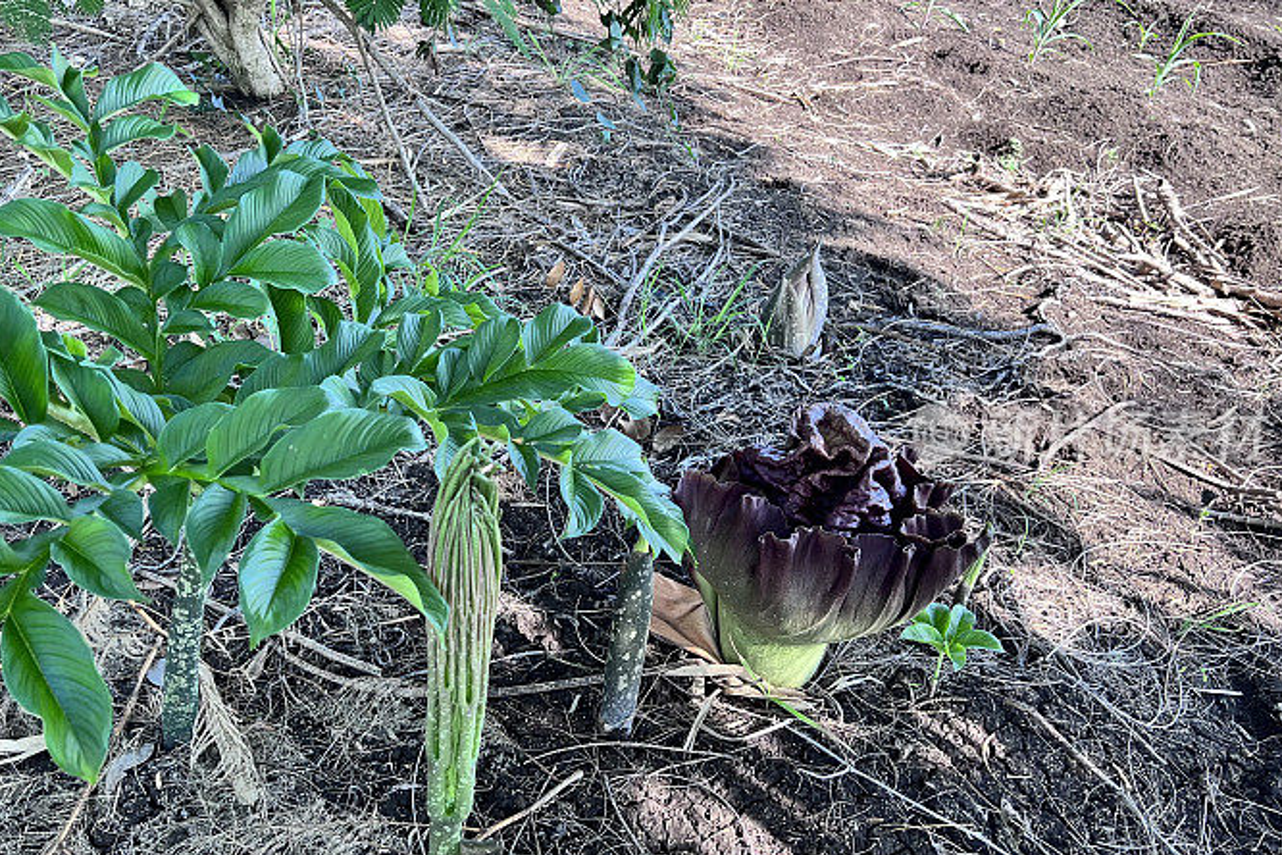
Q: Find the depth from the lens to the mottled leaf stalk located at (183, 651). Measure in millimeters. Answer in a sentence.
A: The mottled leaf stalk located at (183, 651) sits 1266 mm from the camera.
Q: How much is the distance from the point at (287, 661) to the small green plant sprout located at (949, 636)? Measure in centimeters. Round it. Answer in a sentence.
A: The small green plant sprout located at (949, 636) lies at a distance from the point at (287, 661) of about 62 cm.
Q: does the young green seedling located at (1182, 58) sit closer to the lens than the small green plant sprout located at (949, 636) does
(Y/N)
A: N.
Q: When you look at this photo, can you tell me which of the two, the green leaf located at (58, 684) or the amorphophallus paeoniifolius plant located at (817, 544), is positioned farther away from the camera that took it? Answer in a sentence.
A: Checking the green leaf located at (58, 684) against the amorphophallus paeoniifolius plant located at (817, 544), the farther from the camera turns out to be the amorphophallus paeoniifolius plant.
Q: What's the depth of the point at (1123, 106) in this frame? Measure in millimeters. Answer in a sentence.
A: In this image, the depth of the point at (1123, 106) is roughly 2644 mm.
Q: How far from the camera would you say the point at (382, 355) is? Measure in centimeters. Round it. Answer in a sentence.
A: The range from the camera to the point at (382, 355) is 109 cm.
